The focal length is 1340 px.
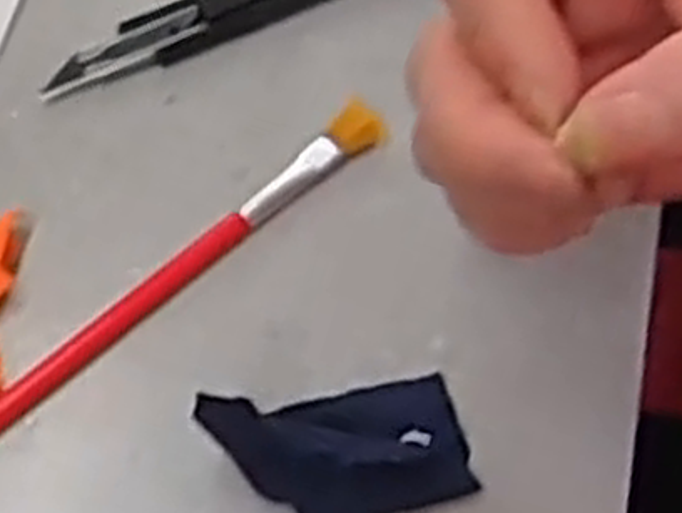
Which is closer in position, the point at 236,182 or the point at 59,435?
the point at 59,435

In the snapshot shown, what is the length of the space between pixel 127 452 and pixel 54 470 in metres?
0.02

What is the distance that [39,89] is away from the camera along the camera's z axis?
349mm

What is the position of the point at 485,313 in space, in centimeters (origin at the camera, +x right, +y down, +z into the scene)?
(3.5, 1.4, 33.7)

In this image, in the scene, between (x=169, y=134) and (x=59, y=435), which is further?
(x=169, y=134)

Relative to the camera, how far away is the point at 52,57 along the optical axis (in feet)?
1.16

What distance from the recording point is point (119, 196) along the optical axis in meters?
0.34

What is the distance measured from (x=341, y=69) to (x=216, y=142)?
1.53 inches

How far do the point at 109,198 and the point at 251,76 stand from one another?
0.05 meters

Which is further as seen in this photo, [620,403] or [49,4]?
[49,4]

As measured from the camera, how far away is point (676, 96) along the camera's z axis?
24.3cm

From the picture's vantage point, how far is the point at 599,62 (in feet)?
0.93

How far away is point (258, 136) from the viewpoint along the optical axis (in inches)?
13.80

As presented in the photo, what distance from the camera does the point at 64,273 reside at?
1.090 feet

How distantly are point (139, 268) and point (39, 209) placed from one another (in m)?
0.03

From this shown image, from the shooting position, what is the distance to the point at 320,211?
1.119 feet

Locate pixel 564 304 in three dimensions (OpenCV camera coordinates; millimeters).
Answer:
(54, 12, 338)

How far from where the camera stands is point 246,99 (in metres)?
0.35

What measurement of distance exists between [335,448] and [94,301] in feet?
0.24

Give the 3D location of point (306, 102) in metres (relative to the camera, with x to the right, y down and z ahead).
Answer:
(-0.009, -0.041, 0.354)

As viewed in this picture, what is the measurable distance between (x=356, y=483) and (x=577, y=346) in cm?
6.9
